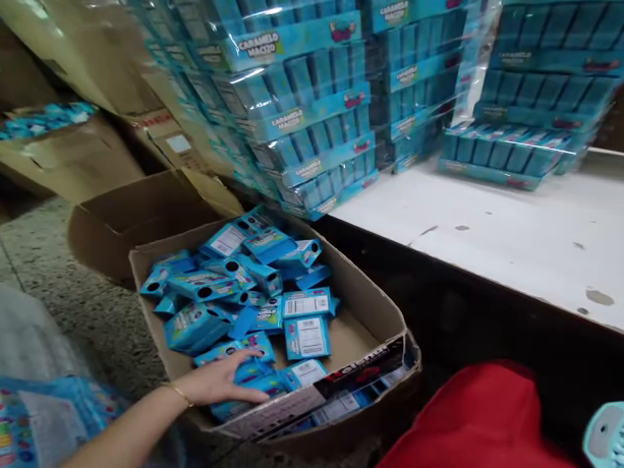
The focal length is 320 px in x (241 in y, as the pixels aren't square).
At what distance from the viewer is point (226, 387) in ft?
1.19

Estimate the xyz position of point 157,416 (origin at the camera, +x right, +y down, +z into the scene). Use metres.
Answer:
(-0.155, 0.240, 0.297)

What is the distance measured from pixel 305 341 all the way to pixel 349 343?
88 mm

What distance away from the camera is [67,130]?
69.93 inches

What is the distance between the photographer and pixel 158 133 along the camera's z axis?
2.00 meters

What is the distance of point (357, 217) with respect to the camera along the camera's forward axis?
615mm

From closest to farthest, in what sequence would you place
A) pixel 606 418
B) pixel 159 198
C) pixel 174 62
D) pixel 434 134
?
pixel 606 418
pixel 174 62
pixel 434 134
pixel 159 198

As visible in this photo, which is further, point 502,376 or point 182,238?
point 182,238

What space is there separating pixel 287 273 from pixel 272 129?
1.098ft

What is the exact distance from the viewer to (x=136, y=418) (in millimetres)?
294

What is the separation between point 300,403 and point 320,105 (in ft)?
1.86

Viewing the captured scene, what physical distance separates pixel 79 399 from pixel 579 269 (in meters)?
1.03

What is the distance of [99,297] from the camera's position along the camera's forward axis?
5.276 feet

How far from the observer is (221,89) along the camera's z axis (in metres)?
0.48

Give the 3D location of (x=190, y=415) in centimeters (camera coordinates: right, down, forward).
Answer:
(-15.5, 30.3, 37.2)

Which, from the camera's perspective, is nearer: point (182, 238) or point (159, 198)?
point (182, 238)

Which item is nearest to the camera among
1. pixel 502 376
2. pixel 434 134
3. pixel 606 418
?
pixel 606 418

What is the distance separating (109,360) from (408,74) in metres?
1.55

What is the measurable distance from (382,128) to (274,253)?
1.213 ft

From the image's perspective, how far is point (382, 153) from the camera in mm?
685

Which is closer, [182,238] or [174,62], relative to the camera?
[174,62]

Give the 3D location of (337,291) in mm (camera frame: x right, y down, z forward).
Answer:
(55, 158, 637)

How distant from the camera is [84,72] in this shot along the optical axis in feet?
5.65
